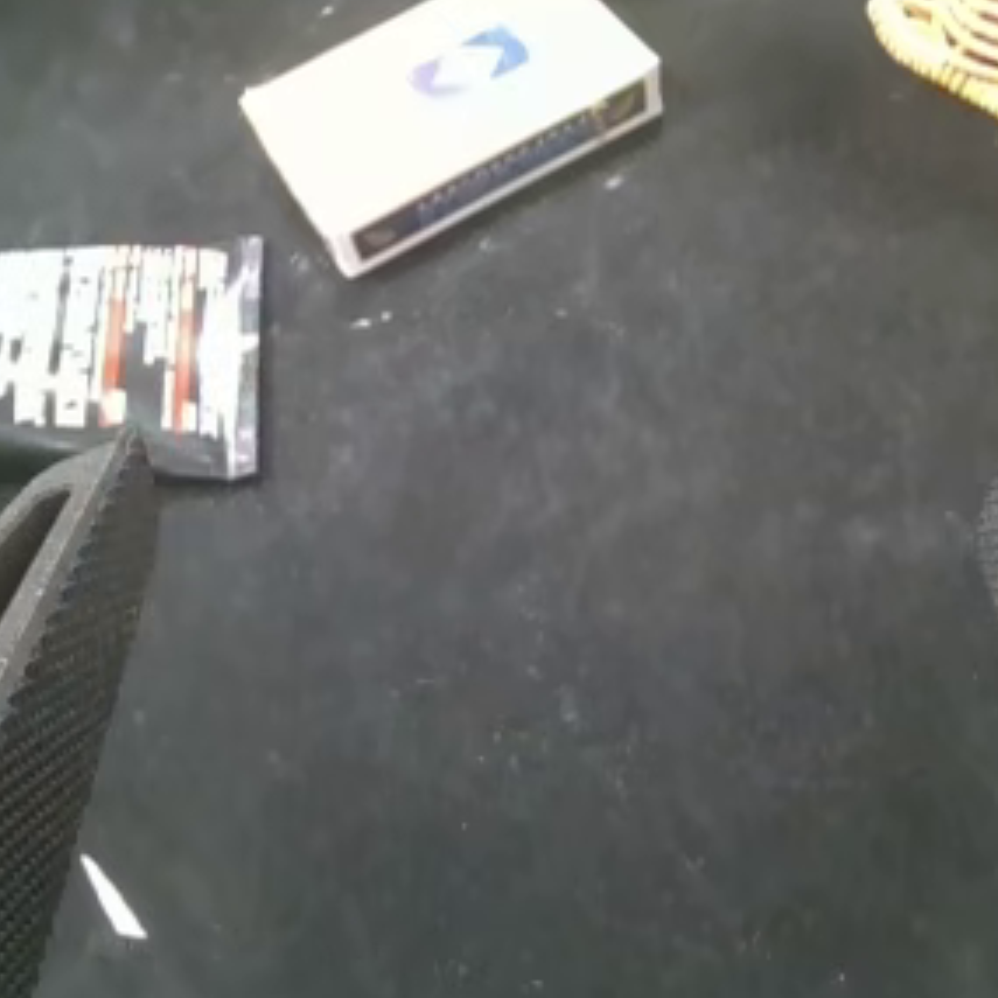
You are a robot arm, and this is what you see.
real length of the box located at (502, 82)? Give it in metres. Around 0.096m, longest side.
